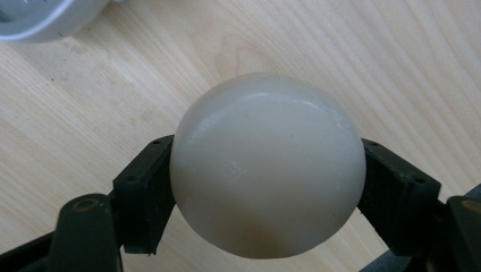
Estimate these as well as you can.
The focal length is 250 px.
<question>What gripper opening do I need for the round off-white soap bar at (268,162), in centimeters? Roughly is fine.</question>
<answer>6 centimeters</answer>
